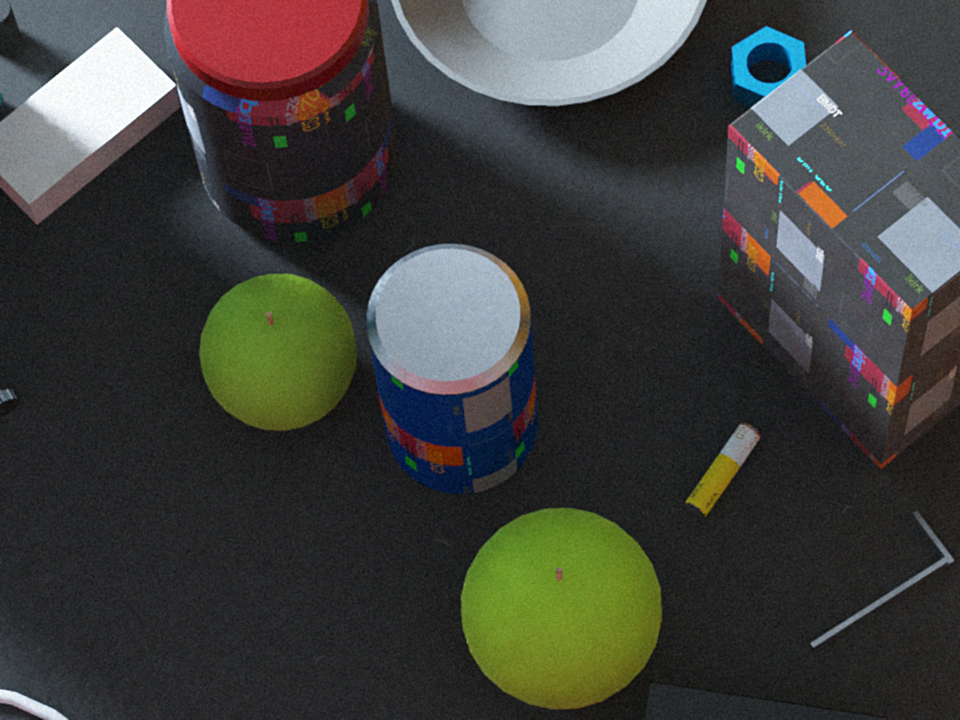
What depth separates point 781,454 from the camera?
4.690 ft

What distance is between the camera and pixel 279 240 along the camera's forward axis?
1.472 metres

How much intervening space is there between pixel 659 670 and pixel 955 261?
0.232 m

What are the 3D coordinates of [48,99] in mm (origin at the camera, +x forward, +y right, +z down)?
(1488, -194, -117)

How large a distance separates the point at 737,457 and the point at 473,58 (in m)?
0.224

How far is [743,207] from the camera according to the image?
135.2 cm

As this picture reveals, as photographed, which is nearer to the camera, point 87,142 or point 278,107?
point 278,107

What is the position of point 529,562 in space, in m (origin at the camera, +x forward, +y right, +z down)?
(1.336, 0.020, 0.082)

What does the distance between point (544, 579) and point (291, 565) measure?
138mm

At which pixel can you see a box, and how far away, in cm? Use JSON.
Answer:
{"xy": [849, 245], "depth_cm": 128.1}

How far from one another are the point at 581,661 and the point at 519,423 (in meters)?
0.111

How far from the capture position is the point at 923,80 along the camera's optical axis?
149.7cm

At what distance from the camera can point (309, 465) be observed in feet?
4.713

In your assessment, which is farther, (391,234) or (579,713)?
(391,234)

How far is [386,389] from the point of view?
134.9 centimetres

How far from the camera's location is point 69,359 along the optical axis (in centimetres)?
146.1

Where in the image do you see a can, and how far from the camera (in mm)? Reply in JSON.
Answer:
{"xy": [454, 367], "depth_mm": 1319}

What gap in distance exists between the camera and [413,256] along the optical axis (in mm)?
1340
